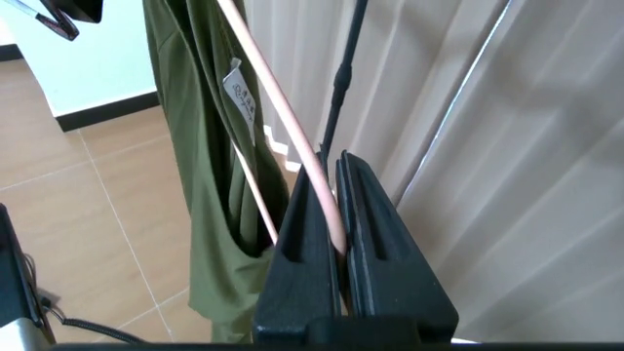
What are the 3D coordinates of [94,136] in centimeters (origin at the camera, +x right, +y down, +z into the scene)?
(-103.2, -18.8, 148.3)

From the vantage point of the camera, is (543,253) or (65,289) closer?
(543,253)

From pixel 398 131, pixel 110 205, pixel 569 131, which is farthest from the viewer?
pixel 110 205

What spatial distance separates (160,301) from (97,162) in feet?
2.42

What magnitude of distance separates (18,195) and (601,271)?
187.4 cm

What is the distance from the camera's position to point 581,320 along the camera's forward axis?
69.9 cm

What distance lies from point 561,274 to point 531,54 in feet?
1.57

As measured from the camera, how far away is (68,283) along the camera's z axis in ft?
3.48

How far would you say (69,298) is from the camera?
103.0 centimetres

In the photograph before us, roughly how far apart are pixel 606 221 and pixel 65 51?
1854 mm

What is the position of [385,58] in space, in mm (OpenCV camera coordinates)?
(170, -272, 724)

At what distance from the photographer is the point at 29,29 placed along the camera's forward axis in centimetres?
121.3

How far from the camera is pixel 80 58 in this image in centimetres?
136.8

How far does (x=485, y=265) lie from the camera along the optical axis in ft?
2.72

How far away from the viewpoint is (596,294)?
64.9 cm

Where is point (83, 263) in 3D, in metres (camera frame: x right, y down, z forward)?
(-0.809, 0.310, 1.107)

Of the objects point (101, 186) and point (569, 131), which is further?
point (101, 186)

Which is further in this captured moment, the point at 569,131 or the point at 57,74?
the point at 57,74

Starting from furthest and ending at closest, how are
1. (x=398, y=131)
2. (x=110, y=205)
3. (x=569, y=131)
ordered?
(x=110, y=205) → (x=398, y=131) → (x=569, y=131)

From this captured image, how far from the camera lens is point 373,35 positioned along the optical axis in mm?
718

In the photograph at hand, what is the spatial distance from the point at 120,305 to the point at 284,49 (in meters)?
0.99

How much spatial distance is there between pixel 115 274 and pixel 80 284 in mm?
110

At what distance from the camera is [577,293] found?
2.219 ft
